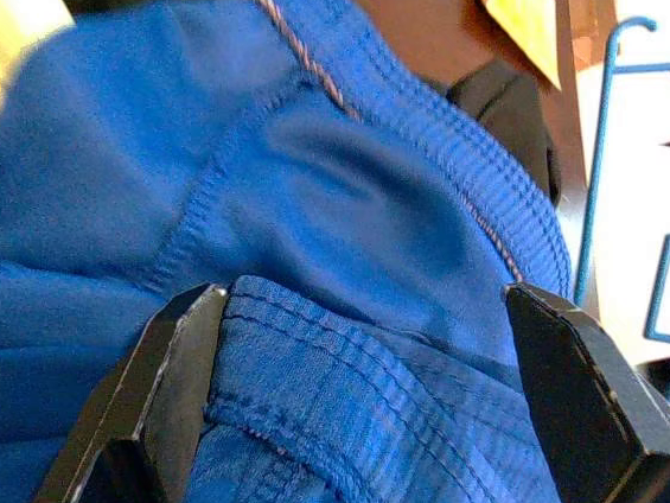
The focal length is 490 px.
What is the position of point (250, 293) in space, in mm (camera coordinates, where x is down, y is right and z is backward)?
(9, -18, -105)

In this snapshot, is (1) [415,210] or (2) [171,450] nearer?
(2) [171,450]

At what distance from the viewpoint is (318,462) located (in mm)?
93

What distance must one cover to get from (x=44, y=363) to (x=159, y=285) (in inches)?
1.11

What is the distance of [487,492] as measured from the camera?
113 mm

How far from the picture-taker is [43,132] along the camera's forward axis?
10.0 centimetres

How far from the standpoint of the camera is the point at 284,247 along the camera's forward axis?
11.6 cm

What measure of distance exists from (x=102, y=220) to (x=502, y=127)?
14.0cm

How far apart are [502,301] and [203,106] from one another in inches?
3.76

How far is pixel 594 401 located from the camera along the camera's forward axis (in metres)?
0.073

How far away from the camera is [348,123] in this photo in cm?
13.7

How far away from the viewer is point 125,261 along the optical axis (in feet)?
0.350

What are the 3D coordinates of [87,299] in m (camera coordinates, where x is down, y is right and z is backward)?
(0.010, -0.052, -0.101)

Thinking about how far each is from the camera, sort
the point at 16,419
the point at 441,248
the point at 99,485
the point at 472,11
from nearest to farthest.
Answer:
the point at 99,485 → the point at 16,419 → the point at 441,248 → the point at 472,11

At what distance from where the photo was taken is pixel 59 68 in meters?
0.102

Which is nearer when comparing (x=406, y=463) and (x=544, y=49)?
(x=406, y=463)

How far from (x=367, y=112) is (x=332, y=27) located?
0.097 ft

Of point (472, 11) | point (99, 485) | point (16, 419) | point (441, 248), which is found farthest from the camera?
point (472, 11)

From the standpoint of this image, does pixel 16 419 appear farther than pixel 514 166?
No

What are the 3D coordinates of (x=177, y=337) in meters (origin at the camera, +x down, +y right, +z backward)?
(0.014, -0.026, -0.079)

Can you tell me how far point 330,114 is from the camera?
5.36 inches

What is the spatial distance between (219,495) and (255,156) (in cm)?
7.8

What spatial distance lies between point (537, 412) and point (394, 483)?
1.31 inches
